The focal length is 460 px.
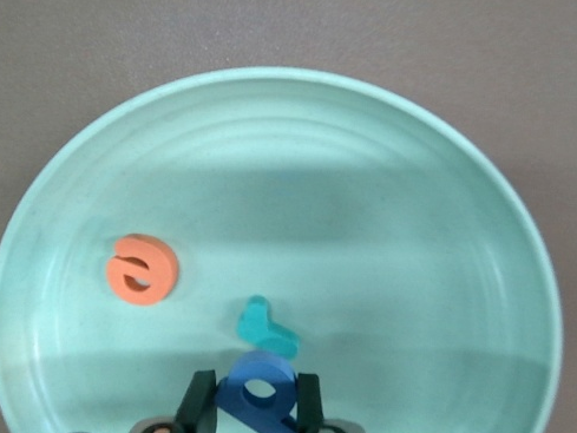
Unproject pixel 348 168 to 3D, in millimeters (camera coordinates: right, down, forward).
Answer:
(21, -17, 163)

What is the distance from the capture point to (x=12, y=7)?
162 mm

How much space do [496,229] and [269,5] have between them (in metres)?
0.11

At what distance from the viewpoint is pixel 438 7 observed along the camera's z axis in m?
0.16

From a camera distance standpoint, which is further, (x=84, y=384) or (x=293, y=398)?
(x=84, y=384)

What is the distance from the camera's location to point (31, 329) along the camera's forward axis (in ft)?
0.54

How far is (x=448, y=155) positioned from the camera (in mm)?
148

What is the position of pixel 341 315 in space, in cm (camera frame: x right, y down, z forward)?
(2.1, 3.9, 17.6)

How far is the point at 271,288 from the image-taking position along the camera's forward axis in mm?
176

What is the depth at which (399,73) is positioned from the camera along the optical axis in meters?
0.16

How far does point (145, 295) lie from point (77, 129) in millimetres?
67

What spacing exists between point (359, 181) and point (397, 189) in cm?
1.4

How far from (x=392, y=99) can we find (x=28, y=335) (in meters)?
0.15

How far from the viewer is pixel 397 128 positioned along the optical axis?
0.15 m

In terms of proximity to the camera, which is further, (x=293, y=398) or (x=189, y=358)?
(x=189, y=358)

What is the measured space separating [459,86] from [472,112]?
10mm

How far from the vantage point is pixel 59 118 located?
169mm

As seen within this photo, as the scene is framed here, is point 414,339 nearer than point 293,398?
No

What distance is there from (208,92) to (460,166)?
0.09 metres

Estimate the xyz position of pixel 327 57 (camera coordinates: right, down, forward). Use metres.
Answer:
(0.014, -0.056, 0.163)

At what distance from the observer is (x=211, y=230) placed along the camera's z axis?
6.79 inches
